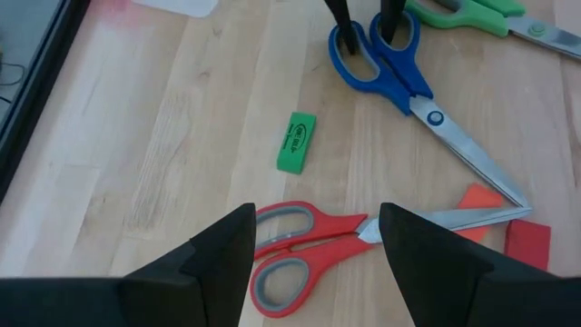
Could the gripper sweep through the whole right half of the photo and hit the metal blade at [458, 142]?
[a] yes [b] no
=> a
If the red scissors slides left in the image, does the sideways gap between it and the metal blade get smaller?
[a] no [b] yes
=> a
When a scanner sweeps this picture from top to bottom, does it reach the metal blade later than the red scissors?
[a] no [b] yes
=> a
